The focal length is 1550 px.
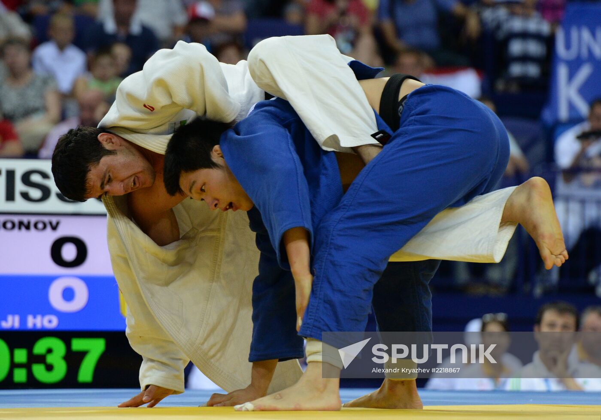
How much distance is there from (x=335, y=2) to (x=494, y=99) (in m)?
1.58

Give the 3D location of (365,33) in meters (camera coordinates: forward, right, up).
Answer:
(11.63, 0.49, 1.33)

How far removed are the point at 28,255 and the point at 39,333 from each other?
33cm

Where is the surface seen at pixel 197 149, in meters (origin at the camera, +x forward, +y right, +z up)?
(3.81, -0.25, 0.15)

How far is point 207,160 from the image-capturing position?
3.78 meters

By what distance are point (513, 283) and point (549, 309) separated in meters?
1.22

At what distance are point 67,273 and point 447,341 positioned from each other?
5.86ft

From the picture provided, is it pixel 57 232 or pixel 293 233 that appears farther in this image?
pixel 57 232

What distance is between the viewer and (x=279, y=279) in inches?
160

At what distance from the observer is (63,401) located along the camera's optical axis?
482 centimetres

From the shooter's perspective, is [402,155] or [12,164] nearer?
[402,155]

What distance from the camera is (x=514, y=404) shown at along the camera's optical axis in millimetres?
4449

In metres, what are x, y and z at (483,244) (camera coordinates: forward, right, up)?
(3.63, 0.43, -0.08)

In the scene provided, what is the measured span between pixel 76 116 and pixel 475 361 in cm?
387

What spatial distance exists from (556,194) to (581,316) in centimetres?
111

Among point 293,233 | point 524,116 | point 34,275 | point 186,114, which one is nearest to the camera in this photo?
point 293,233

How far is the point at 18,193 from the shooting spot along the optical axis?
629 cm

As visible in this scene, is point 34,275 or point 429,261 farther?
point 34,275

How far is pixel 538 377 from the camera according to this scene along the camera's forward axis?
6.69m

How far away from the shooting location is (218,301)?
4590mm

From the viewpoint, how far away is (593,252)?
862cm

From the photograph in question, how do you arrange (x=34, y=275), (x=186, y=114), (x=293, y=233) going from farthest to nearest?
1. (x=34, y=275)
2. (x=186, y=114)
3. (x=293, y=233)

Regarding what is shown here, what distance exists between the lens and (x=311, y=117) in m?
3.62
